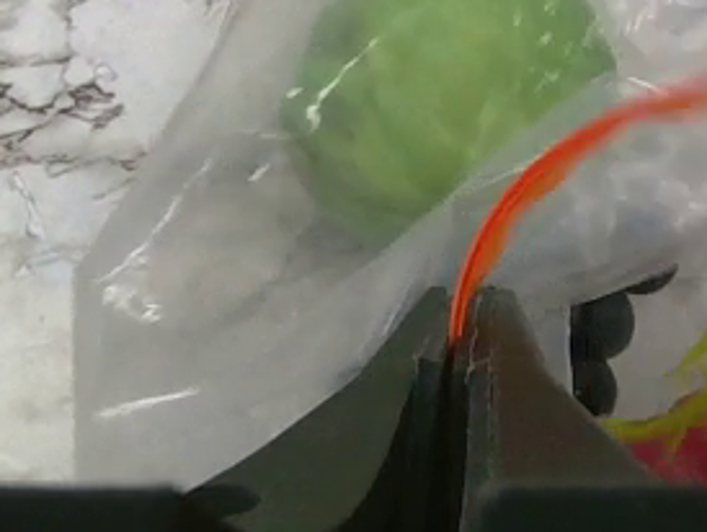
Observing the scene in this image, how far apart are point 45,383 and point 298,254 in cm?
6.3

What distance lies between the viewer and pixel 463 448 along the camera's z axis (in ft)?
0.296

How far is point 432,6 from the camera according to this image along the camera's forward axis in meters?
0.209

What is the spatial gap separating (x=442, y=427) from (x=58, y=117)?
0.580 ft

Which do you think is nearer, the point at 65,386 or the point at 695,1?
the point at 65,386

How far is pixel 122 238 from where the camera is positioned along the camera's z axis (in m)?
0.248

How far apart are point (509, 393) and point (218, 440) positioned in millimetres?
145

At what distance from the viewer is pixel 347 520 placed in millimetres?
68

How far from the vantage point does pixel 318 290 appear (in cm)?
24.6

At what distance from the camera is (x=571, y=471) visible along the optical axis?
0.263 ft

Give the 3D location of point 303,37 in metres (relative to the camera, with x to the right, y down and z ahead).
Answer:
(-0.012, -0.058, 0.257)

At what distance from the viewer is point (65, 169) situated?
24.9cm

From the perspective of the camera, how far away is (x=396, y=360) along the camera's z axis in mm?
112

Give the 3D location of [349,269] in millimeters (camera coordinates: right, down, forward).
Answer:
(0, 1, 247)

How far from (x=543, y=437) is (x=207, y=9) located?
192mm

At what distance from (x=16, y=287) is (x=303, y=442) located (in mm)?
169

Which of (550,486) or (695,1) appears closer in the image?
(550,486)

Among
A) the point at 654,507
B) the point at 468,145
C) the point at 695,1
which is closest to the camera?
the point at 654,507

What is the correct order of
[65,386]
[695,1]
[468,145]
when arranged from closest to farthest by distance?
[468,145] → [65,386] → [695,1]

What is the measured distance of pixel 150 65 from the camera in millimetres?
253

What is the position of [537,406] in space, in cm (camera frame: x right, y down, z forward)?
(1.8, 1.3, 9.6)
